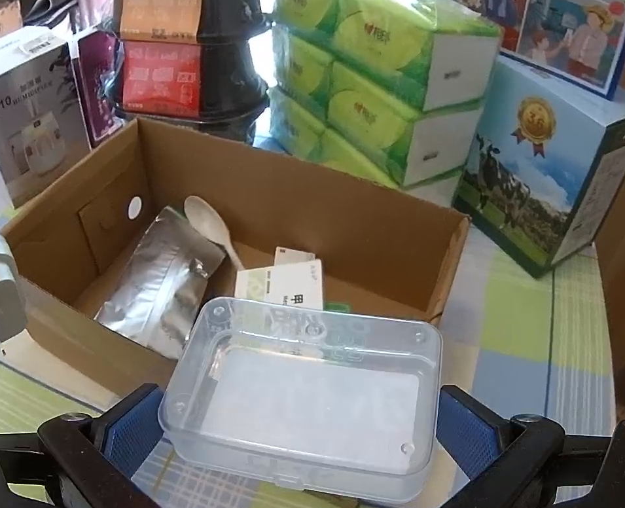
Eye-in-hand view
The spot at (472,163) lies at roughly 52 cm from the camera.
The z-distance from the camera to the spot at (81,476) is 7 cm.
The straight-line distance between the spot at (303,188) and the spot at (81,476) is 37 cm.
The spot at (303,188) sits 42 cm from the camera.
